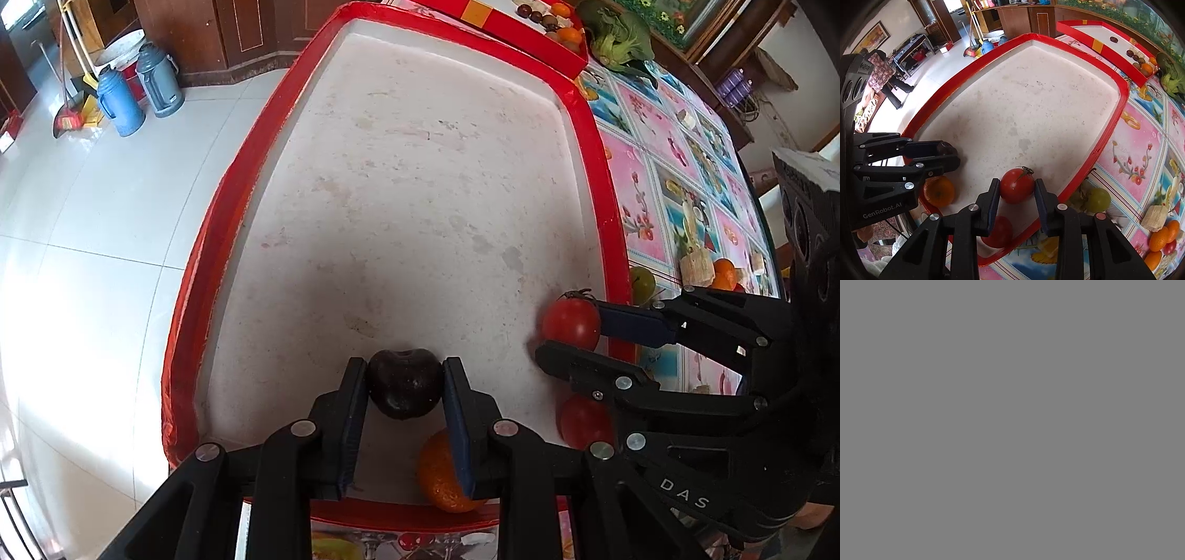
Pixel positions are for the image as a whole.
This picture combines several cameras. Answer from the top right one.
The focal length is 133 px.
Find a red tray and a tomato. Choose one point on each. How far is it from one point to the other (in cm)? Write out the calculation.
Red tray: pixel (1118, 112), depth ≈ 12.1 cm
Tomato: pixel (1017, 186), depth ≈ 10.4 cm
Gap across the image ≈ 14.3 cm
Depth gap = 12.1 - 10.4 = 1.7 cm
Straight-line distance = √(gap across the image² + depth gap²) = √(14.3² + 1.7²) = 14.4 cm
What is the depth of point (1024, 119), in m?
0.154
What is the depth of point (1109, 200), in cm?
9.7
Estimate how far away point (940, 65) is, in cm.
182.2
